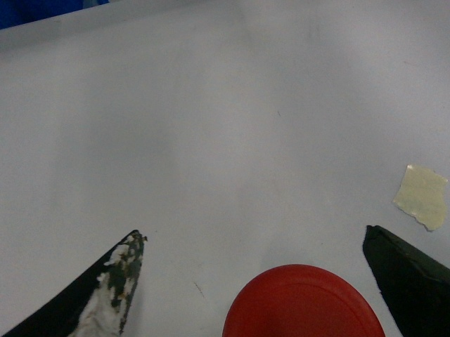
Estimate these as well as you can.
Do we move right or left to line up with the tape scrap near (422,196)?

Right.

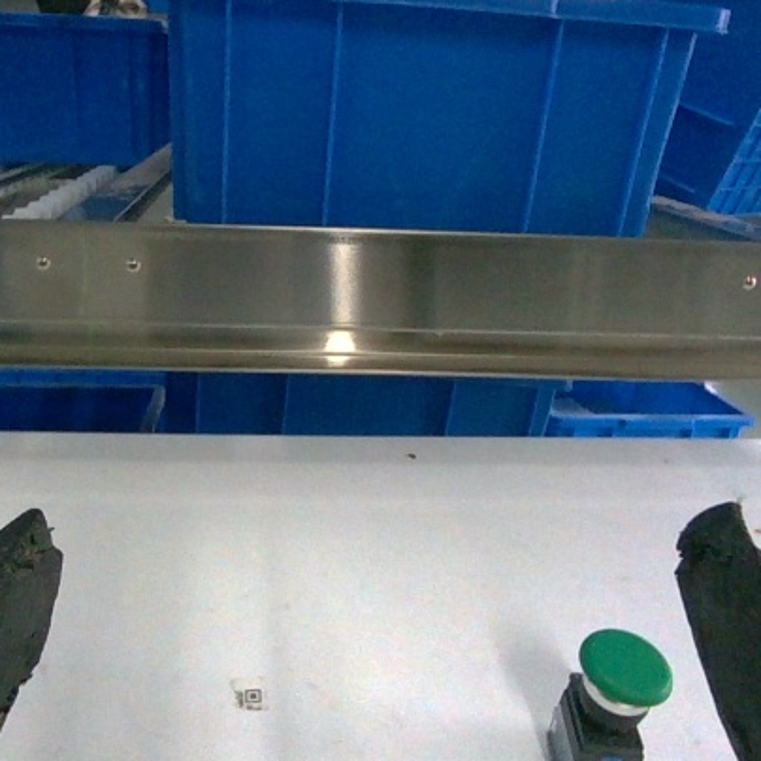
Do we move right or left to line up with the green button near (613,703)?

Right.

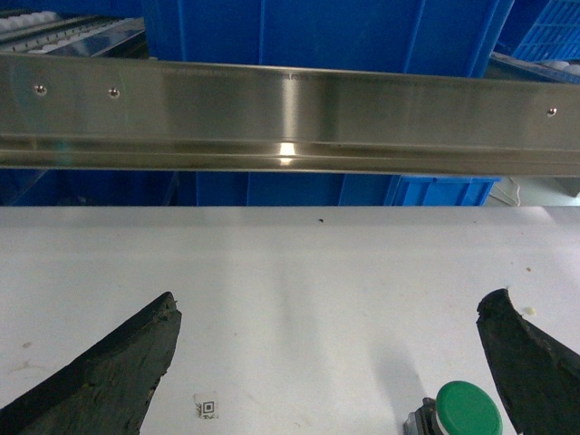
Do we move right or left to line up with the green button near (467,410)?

Right.

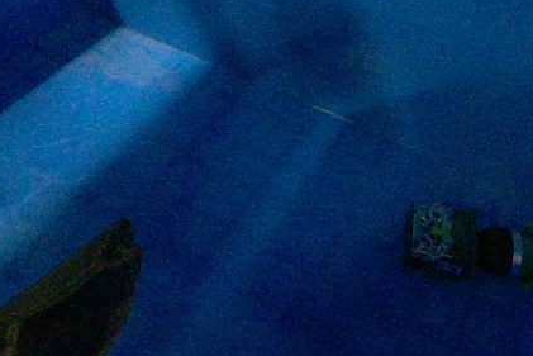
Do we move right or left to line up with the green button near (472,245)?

Right.

